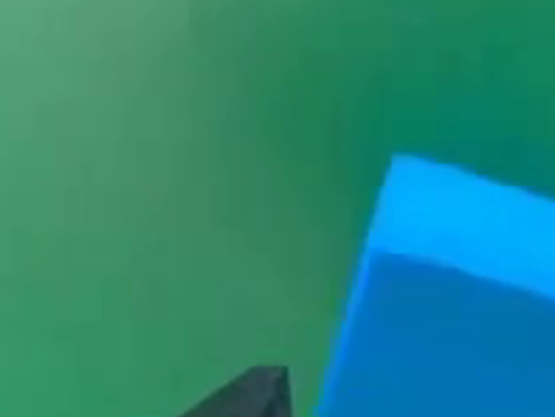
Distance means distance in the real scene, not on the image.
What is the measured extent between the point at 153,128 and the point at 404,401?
0.178 feet

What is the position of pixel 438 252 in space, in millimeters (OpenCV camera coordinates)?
(18, 5, 102)

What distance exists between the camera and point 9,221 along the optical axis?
0.481 ft

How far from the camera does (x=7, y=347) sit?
158 mm

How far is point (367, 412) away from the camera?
0.108 m

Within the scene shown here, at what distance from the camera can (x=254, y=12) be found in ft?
0.405

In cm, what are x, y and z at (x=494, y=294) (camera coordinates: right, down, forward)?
(2.4, 1.0, 10.0)

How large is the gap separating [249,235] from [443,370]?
43 mm

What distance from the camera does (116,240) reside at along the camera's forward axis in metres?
0.144

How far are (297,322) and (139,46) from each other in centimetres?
4.7

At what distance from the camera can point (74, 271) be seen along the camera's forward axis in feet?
0.485

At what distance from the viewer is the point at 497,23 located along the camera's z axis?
116 millimetres

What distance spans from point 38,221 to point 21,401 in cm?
3.6

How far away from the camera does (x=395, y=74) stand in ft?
0.401

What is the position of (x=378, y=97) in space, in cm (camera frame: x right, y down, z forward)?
(1.4, -1.5, 12.4)

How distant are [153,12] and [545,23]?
0.052 m

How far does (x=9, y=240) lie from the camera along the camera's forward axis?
5.83 inches
